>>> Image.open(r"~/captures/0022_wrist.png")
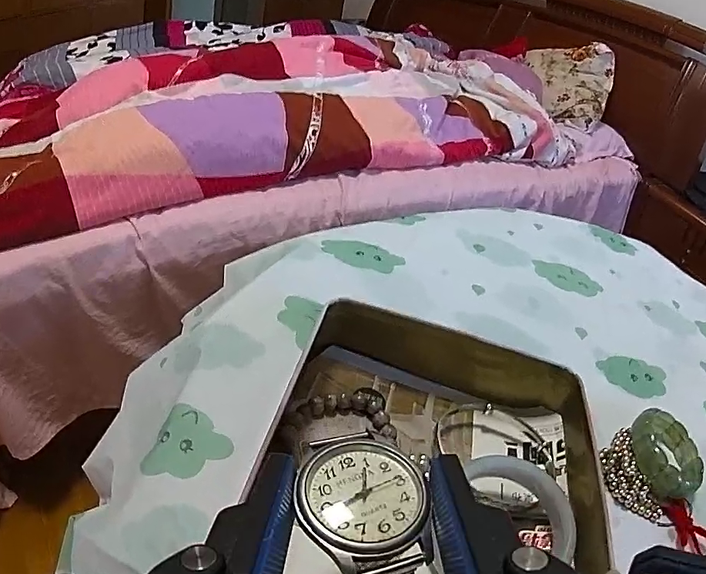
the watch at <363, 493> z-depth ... 4.2 in
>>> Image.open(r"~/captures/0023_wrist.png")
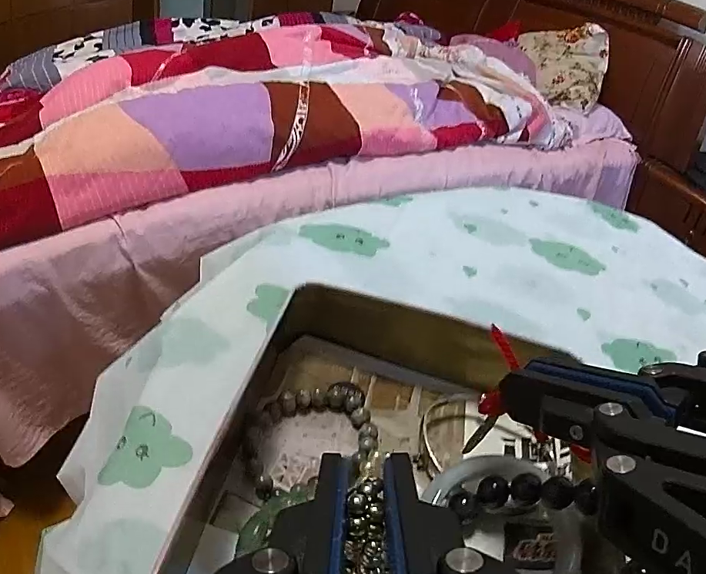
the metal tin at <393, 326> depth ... 9.0 in
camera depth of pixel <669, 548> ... 2.5 in
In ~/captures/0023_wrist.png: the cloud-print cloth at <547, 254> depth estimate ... 14.5 in
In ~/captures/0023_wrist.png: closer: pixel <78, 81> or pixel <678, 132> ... pixel <78, 81>
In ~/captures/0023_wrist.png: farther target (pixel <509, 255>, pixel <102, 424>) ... pixel <509, 255>
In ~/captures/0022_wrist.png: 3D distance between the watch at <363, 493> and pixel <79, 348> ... 27.1 in
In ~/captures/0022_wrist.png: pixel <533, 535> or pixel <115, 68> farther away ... pixel <115, 68>
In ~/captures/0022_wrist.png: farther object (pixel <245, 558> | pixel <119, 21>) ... pixel <119, 21>
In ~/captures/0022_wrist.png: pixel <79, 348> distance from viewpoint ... 25.4 in
